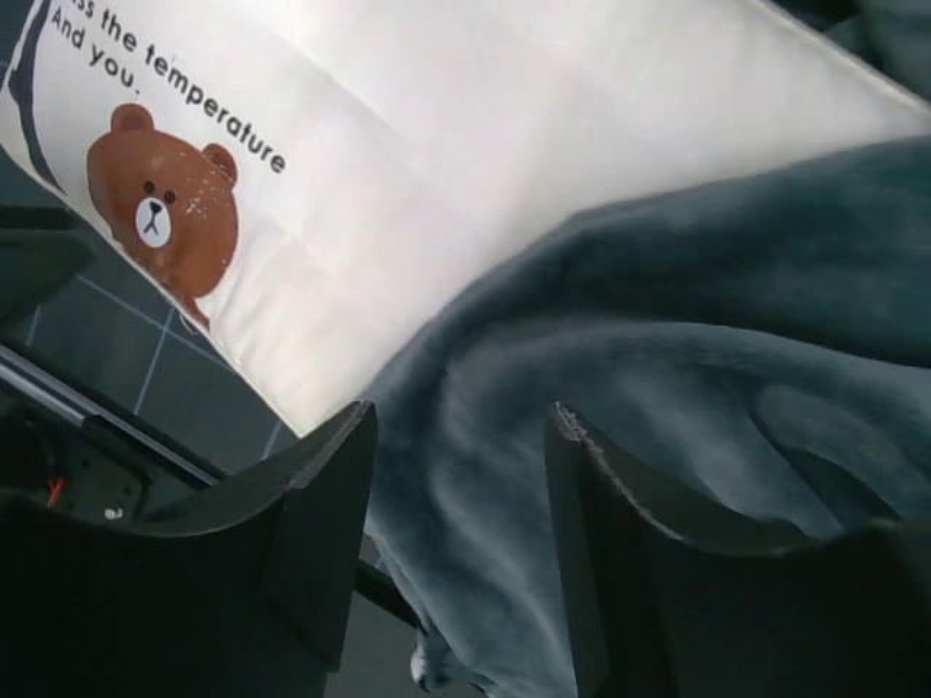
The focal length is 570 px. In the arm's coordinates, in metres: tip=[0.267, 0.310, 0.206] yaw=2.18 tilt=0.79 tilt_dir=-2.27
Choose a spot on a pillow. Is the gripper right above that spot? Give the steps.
Pillow: at (309, 166)
Going straight down, the gripper lands at: (512, 370)
Gap right in the image ≈ -0.095 m
Gap up in the image ≈ 0.086 m
Image right, in the arm's axes = (cos(yaw), sin(yaw)) = (cos(2.18), sin(2.18)) = (-0.572, 0.820)
Image up, in the arm's axes = (-sin(yaw), cos(yaw)) = (-0.820, -0.572)
Move = gap right × image right + gap up × image up = -0.095 × (-0.572, 0.820) + 0.086 × (-0.820, -0.572) = (-0.016, -0.127) m
New position = tip + move = (0.267, 0.310) + (-0.016, -0.127) = (0.251, 0.183) m
Length of the move = √((-0.016)² + (-0.127)²) = 0.128 m
Lined up (within 0.02 m)? 0.128 ≥ 0.02, so no
